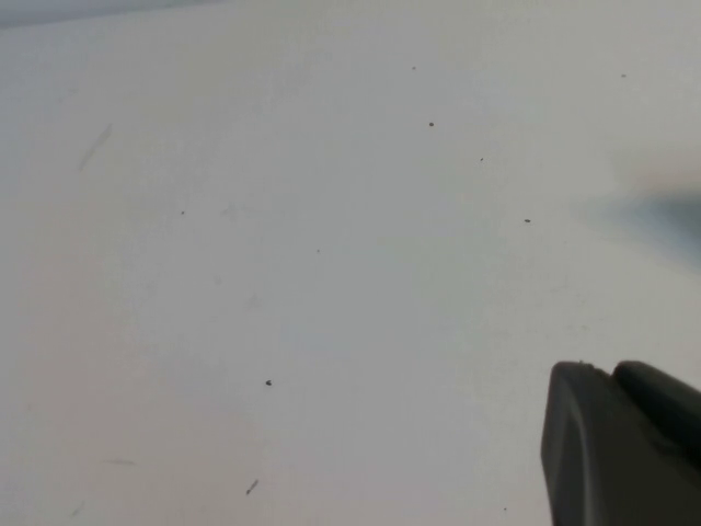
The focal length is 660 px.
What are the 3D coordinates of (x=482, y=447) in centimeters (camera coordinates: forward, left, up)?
(24.4, -5.0, -6.5)

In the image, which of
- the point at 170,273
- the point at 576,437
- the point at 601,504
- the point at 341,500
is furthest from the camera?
the point at 170,273

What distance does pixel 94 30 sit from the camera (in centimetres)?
54.3

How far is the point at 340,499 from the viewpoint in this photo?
0.782 ft

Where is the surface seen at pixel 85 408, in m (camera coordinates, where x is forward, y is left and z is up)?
(0.286, 0.112, -0.059)

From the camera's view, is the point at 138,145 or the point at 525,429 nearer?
the point at 525,429

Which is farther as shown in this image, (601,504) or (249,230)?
(249,230)

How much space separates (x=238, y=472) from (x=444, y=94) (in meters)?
0.267

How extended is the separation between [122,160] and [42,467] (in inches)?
8.09

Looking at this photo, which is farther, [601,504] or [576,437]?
[576,437]

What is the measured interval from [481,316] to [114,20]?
0.430 metres

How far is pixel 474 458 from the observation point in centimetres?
24.1

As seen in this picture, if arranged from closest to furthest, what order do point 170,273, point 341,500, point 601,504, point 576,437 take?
point 601,504 → point 576,437 → point 341,500 → point 170,273

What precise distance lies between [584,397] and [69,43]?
54.8cm

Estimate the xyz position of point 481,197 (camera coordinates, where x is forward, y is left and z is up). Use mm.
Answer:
(343, -70, 38)

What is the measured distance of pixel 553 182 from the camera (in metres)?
0.342

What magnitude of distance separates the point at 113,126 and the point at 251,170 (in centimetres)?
11.7

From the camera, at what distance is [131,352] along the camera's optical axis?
305mm

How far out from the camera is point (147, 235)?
1.179ft

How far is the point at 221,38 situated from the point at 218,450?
13.65 inches

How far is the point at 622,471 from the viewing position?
74mm

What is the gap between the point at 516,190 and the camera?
34.3cm

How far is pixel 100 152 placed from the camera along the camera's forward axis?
42.0cm
